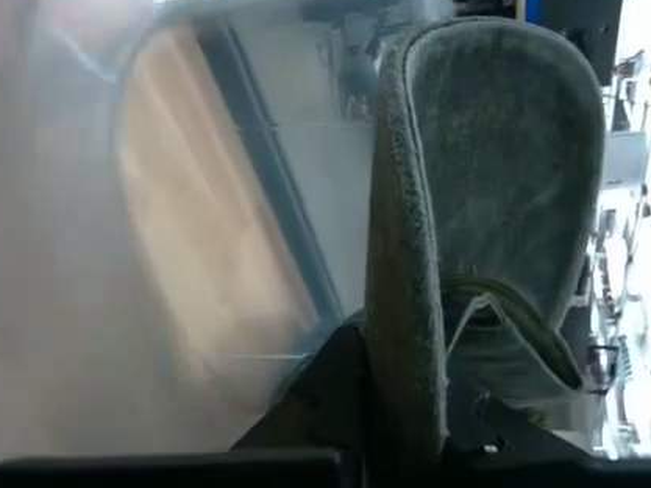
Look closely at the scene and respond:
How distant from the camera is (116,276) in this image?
245 millimetres

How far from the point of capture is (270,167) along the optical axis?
39.1 centimetres

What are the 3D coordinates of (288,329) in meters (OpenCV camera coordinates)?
(-0.031, 0.072, 0.419)

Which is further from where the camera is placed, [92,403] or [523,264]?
[92,403]

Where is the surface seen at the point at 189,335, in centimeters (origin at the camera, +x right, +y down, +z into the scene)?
(-8.0, 5.5, 29.8)

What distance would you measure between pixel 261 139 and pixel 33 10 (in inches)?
7.34

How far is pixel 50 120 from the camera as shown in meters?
0.213

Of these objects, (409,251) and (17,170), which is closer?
(409,251)

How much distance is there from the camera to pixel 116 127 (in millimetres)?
248

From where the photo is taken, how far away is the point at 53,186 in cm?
21.4

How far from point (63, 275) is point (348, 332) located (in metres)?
0.164

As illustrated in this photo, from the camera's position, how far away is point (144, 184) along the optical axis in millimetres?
264

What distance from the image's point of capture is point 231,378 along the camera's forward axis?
339 mm

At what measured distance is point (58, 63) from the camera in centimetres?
21.7

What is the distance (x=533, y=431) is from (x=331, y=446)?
0.086ft

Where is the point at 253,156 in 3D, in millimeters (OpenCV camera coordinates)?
(-52, -63, 369)

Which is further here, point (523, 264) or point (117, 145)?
point (117, 145)

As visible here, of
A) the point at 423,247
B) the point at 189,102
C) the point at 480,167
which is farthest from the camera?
the point at 189,102

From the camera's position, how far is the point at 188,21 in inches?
11.81

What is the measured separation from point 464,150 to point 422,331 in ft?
0.308

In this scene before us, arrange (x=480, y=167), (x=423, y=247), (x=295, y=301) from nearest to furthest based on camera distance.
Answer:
(x=423, y=247) → (x=480, y=167) → (x=295, y=301)

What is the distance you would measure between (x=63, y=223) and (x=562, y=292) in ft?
0.655

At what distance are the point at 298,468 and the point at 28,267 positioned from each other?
20.3cm
